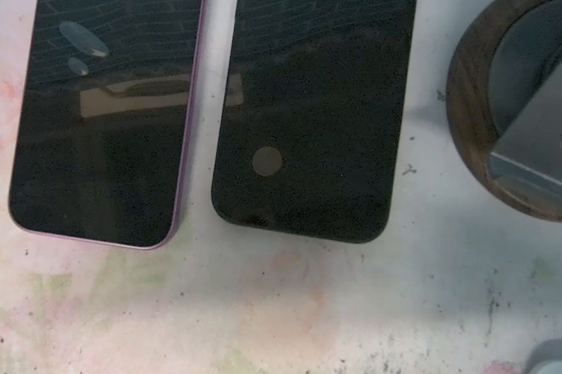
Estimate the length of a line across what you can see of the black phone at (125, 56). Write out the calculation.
Physical size ≈ 7.0 cm
Endpoints: (31, 44), (194, 66)
Apparent size = √((194 − 31)² + (66 − 44)²) = 164 px
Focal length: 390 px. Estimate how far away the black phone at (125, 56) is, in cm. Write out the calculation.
Depth = focal length × physical size / apparent size = 390 × 7.0 / 164 = 16.6 cm
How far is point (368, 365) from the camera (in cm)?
15.8
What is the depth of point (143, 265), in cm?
16.6
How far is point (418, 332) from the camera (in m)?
0.158
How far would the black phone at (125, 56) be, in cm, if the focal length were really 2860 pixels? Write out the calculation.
Depth = focal length × physical size / apparent size = 2860 × 7.0 / 164 = 122.1 cm
